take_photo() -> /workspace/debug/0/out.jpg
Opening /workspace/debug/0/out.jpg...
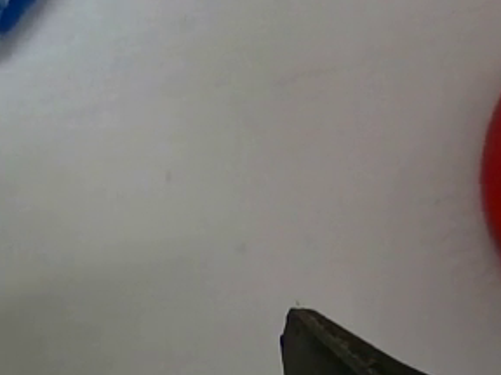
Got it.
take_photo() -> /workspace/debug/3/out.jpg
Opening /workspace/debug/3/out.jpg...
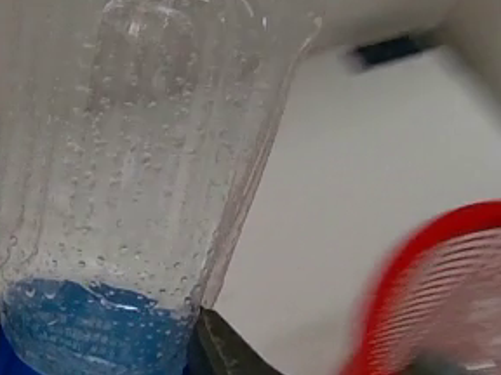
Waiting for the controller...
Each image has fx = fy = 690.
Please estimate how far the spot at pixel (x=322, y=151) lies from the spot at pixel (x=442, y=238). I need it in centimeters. 25.2 centimeters.
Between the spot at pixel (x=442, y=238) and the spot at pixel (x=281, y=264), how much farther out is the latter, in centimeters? 16.2 centimeters.
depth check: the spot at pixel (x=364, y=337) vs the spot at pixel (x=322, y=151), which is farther The spot at pixel (x=322, y=151).
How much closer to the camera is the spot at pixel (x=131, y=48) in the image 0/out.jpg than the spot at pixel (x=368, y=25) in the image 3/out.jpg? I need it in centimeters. 40.6 centimeters.
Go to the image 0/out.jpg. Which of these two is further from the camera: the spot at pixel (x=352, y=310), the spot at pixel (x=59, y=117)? The spot at pixel (x=352, y=310).
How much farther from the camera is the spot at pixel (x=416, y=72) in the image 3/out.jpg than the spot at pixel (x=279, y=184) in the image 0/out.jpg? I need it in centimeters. 39.4 centimeters.
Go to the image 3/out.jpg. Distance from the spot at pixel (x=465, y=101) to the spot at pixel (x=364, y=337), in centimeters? 44.2 centimeters.
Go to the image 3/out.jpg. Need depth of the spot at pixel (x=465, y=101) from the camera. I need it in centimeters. 75.4 centimeters.
